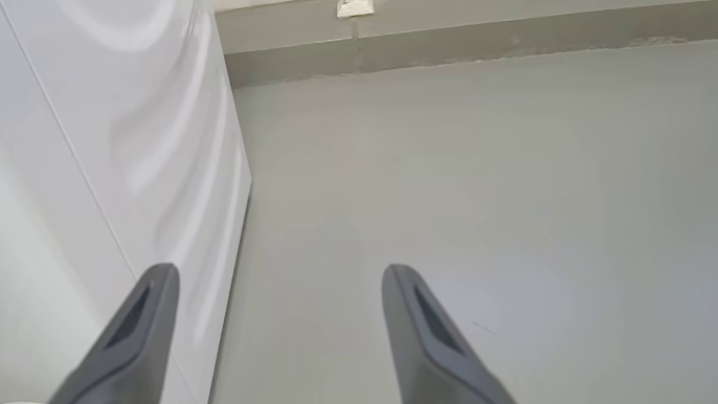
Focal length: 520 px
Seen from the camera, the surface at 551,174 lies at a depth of 72.4cm.
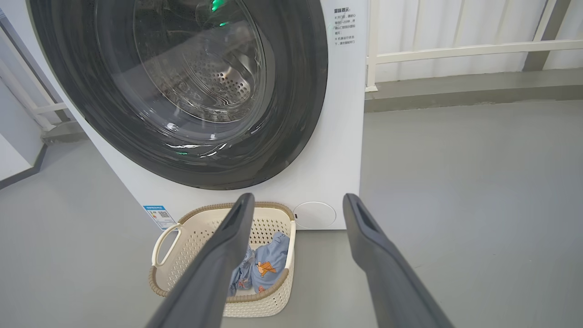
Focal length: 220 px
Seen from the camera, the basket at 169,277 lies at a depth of 44.9cm.
